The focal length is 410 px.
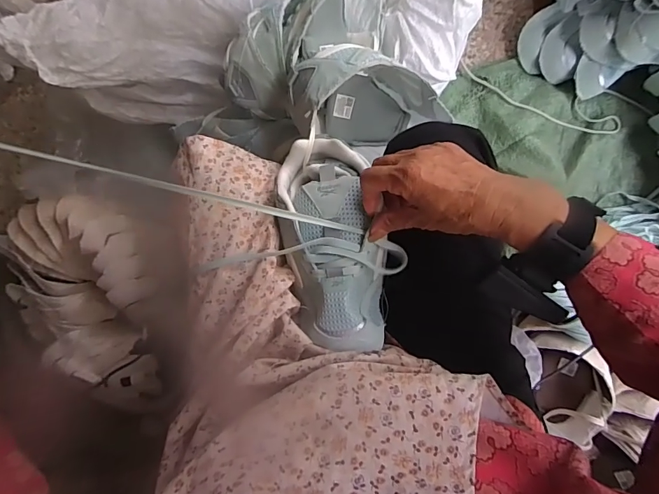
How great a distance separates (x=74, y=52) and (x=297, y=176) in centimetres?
37.3

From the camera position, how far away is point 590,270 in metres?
0.283

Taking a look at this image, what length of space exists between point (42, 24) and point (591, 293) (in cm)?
69.9

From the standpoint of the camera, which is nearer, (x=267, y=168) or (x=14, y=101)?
(x=267, y=168)

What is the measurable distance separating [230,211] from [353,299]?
0.499 feet

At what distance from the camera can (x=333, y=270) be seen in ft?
1.279

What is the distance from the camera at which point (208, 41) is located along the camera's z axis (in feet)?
1.879

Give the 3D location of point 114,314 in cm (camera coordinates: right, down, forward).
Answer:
(-42.0, 13.2, 80.7)

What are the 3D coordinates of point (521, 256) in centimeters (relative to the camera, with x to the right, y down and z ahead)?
(14.9, 0.8, 31.5)

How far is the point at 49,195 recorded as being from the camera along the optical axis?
2.357ft

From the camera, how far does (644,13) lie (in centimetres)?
61.5

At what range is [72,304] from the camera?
2.473 feet

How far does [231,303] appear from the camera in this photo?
16.40 inches

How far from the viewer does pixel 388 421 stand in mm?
308

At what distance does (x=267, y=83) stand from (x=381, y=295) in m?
0.287

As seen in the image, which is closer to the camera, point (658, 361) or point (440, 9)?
point (658, 361)

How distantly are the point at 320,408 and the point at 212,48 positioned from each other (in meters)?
0.508

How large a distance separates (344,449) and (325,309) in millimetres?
128

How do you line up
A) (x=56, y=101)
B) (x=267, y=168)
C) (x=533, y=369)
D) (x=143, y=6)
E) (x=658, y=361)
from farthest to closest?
(x=56, y=101) > (x=533, y=369) > (x=143, y=6) > (x=267, y=168) > (x=658, y=361)

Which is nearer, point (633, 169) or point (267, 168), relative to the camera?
point (267, 168)

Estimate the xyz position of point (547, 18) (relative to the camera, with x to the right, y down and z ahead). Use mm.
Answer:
(391, -408, 725)

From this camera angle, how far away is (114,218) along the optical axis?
2.464ft

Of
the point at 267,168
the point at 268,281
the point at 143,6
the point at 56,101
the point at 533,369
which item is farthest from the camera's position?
the point at 56,101
